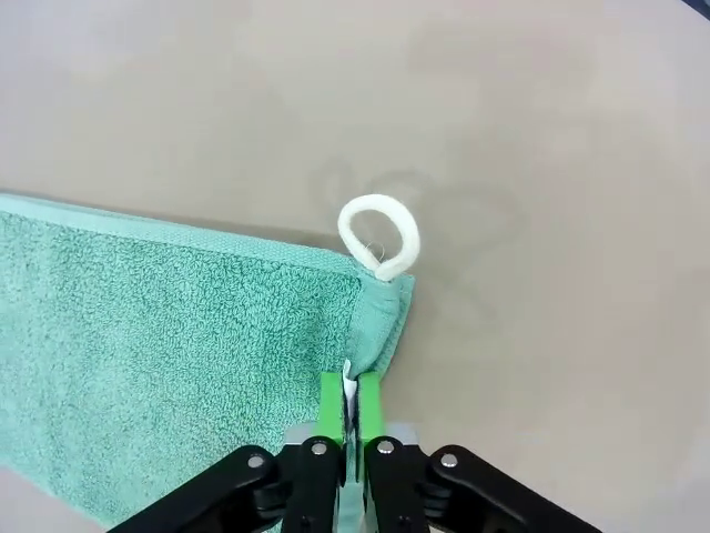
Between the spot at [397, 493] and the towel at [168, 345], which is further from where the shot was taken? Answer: The towel at [168, 345]
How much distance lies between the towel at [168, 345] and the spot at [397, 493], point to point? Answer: 12.1 centimetres
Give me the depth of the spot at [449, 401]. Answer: 15.7 centimetres
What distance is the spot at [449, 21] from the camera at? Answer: 13.9 centimetres
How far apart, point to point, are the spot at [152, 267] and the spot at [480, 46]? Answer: 16.4 centimetres
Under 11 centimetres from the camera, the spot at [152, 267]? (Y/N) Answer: N
